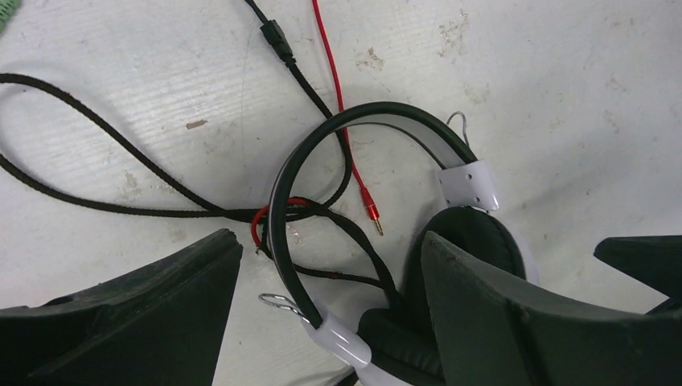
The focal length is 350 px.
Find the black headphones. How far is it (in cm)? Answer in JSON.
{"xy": [389, 351], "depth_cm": 19.9}
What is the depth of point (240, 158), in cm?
22.5
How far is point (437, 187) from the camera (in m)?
0.276
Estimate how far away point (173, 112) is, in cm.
20.8
